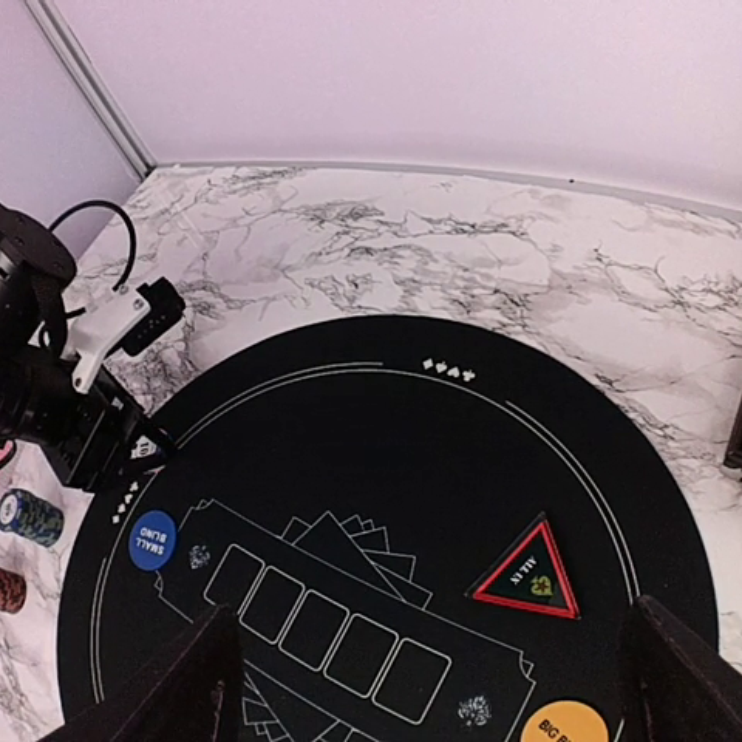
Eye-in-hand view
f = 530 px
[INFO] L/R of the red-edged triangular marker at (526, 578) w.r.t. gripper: Right.
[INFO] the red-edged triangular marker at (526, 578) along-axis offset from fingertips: 14.8cm.
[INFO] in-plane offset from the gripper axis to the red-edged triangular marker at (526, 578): Right by 5.9cm; down by 15.3cm.
